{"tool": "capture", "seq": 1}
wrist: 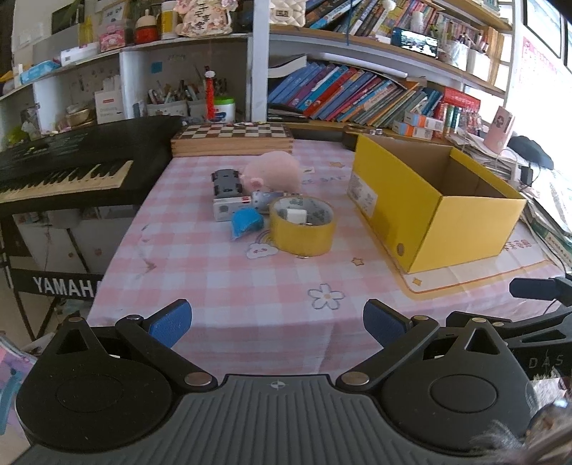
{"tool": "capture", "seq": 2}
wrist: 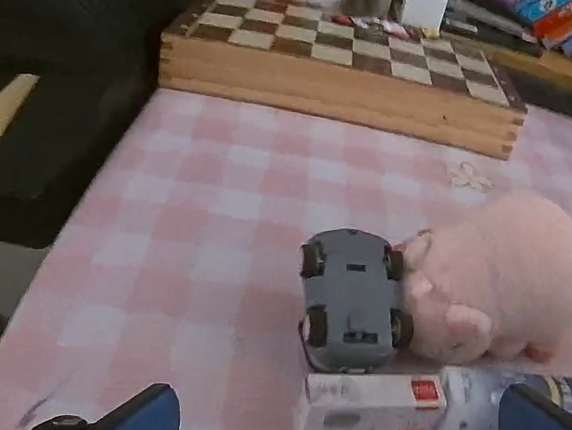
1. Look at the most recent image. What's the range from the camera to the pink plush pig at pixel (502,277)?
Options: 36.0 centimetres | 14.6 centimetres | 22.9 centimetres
22.9 centimetres
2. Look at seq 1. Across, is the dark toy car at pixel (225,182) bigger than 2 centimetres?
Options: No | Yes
Yes
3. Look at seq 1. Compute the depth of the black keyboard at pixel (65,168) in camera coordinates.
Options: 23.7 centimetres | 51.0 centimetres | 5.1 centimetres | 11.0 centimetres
51.0 centimetres
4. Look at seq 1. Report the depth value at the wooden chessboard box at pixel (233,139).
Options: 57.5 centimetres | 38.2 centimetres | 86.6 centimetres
57.5 centimetres
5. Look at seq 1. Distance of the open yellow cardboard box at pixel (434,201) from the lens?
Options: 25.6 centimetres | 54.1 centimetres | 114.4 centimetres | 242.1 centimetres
25.6 centimetres
